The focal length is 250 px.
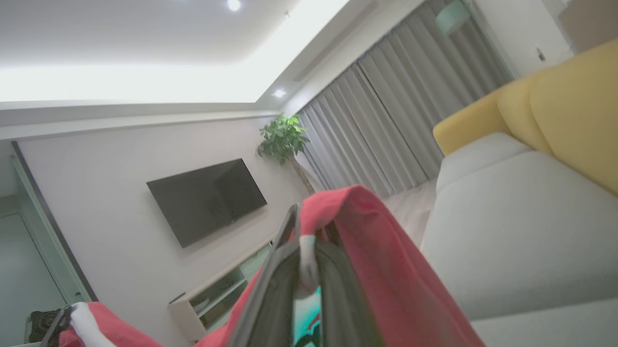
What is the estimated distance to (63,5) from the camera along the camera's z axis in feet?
5.453

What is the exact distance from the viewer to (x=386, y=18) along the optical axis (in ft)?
10.936

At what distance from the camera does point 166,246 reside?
7.195 ft

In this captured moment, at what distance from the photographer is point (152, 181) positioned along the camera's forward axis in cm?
232.5

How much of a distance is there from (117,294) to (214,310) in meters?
0.749

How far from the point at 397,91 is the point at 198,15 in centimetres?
257.4

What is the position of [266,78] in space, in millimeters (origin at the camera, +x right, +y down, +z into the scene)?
(-592, -1302, 3460)

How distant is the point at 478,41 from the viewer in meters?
2.969

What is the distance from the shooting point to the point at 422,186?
3.377 m

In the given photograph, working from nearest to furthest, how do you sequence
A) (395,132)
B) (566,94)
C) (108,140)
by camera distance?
(566,94) < (108,140) < (395,132)

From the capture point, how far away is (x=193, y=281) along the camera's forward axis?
7.211 feet

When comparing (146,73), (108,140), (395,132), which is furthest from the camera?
(395,132)

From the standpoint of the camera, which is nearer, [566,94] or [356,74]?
[566,94]

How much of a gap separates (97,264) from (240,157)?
1.957m

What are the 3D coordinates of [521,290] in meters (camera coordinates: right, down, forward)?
(0.458, 0.251, 0.496)

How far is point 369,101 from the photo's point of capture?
12.197 feet

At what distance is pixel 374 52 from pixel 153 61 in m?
2.756

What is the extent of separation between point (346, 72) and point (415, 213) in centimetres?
240.5

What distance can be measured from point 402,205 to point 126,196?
2.941 m

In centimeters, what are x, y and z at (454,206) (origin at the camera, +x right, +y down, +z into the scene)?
(63.2, 14.5, 105.3)

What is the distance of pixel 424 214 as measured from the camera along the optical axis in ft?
7.445

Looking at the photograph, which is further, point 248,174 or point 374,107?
point 374,107

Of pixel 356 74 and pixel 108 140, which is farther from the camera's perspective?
pixel 356 74
